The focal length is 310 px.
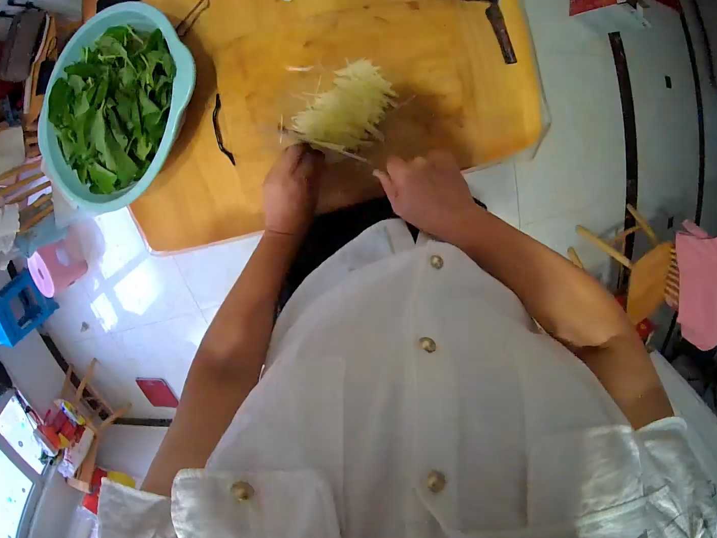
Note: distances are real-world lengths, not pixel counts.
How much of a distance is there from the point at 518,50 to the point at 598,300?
0.44m

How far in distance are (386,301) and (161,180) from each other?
0.45 m

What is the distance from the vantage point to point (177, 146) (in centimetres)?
41.1

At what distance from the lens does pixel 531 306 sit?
0.911 feet

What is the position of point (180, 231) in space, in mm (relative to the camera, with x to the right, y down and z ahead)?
(-317, -63, 488)

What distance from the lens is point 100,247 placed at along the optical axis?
4.761 feet

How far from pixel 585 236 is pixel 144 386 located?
3.19m

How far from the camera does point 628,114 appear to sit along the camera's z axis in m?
1.04

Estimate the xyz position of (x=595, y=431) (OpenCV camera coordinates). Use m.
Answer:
(0.127, 0.091, 0.115)

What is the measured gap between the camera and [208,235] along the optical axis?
48.9cm

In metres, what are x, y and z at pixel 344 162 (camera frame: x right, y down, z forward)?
(-0.021, -0.152, 0.430)

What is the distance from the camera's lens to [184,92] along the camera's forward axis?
0.28 metres

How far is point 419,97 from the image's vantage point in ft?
1.29

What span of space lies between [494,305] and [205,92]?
46.7 cm

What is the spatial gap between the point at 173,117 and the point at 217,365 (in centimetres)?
29.4

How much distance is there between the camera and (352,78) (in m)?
0.37

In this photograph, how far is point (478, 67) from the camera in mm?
386
